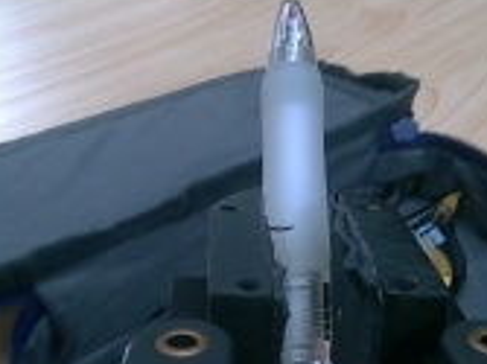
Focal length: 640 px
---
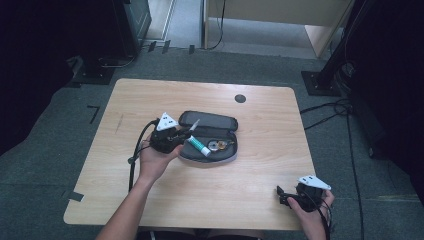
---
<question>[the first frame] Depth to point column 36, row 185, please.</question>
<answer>about 9.5 inches</answer>
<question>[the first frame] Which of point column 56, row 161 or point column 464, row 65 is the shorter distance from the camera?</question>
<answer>point column 56, row 161</answer>
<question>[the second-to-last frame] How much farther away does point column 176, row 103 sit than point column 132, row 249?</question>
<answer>about 3.0 inches</answer>
